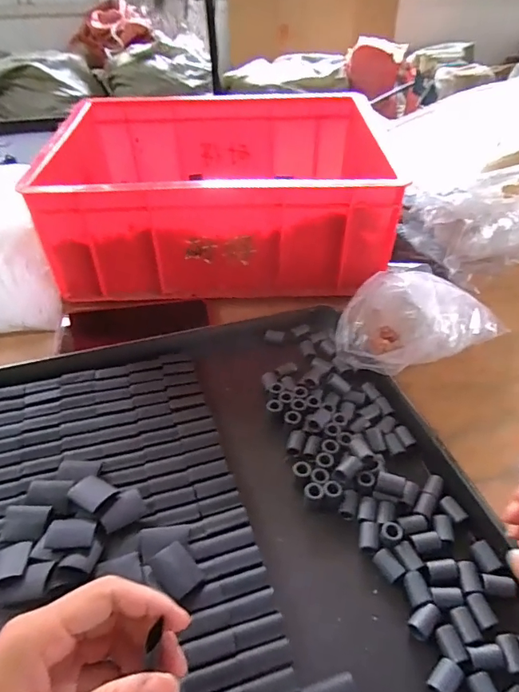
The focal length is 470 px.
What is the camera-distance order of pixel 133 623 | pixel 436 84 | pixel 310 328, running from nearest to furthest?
pixel 133 623 < pixel 310 328 < pixel 436 84

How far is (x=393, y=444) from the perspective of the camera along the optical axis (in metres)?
0.40

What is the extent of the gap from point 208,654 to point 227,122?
68.6cm

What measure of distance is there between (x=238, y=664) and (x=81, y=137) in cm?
67.5

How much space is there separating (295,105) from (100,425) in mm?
543

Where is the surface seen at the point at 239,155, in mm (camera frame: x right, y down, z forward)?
(-32, -298, 736)

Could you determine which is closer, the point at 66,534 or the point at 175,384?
the point at 66,534

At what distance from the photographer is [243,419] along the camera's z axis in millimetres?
419

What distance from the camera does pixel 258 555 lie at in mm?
329

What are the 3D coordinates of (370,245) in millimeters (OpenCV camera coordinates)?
(124, -112, 525)

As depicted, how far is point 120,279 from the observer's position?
0.55 meters

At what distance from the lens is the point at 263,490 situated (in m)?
0.37

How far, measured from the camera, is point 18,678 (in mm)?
207

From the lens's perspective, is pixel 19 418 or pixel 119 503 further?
pixel 19 418

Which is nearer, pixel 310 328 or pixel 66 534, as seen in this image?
pixel 66 534

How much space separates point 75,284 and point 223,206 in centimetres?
20.2

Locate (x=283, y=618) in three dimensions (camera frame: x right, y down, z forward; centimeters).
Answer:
(1.6, 17.4, 30.2)

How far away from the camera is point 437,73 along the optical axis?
1.04m

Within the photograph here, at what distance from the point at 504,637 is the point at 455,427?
177mm

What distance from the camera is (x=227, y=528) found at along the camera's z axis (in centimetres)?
34.4

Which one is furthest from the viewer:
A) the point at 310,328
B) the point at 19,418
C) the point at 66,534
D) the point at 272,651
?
the point at 310,328

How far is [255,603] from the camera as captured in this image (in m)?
0.30

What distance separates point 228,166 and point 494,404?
53.1cm
